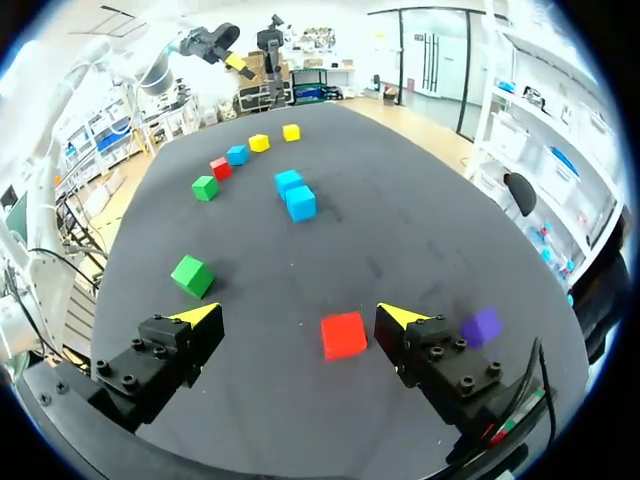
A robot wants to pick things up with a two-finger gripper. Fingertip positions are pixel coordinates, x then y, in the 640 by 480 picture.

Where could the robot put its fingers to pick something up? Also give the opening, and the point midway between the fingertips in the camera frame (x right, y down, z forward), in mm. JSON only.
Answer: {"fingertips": [[309, 345], [372, 333]], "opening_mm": 53, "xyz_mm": [28, 88, 157]}

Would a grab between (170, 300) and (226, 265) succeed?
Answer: Yes

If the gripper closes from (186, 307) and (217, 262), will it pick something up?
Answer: Yes

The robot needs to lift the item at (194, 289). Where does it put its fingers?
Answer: [[188, 312], [199, 255]]

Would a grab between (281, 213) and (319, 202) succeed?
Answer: Yes

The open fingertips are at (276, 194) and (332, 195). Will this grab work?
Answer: No

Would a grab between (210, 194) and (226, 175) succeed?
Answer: No

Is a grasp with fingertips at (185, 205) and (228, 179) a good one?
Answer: Yes

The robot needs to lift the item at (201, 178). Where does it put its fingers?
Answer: [[194, 200], [219, 183]]

